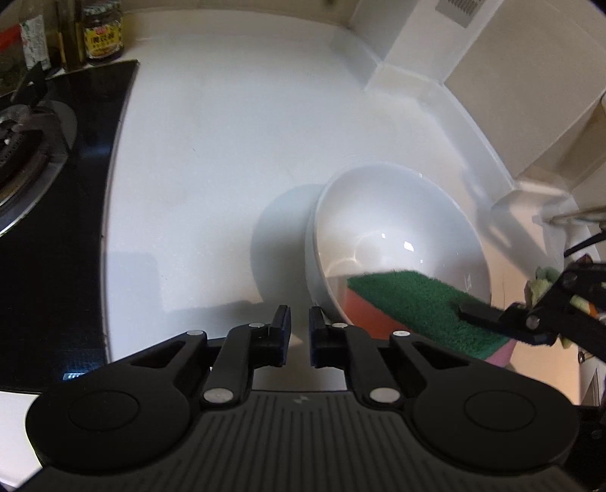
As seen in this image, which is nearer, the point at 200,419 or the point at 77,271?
the point at 200,419

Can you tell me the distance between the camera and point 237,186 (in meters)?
0.25

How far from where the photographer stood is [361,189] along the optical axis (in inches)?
8.16

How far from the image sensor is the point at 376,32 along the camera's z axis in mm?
363

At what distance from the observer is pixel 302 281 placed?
229 millimetres

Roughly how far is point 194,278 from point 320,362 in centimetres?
13.7

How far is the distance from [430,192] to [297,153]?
0.15 metres

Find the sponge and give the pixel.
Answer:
[409, 302]

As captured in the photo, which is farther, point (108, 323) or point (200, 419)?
point (108, 323)

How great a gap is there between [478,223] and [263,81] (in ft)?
1.18

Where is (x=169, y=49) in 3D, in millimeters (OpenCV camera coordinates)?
(-208, -310, 325)

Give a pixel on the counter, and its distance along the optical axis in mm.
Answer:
[227, 159], 261 mm

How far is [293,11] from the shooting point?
374mm

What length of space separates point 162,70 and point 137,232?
0.844 ft

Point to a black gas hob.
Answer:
(45, 181)

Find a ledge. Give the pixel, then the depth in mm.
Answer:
(467, 123), 383 mm

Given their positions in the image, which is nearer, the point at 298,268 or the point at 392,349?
the point at 392,349

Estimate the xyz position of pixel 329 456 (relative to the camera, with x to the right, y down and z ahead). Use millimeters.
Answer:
(5, 39, 42)

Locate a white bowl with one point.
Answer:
(398, 242)

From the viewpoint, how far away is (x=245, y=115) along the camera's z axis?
297mm

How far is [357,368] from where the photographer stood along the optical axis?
0.07 metres

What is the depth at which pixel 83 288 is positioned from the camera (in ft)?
0.54
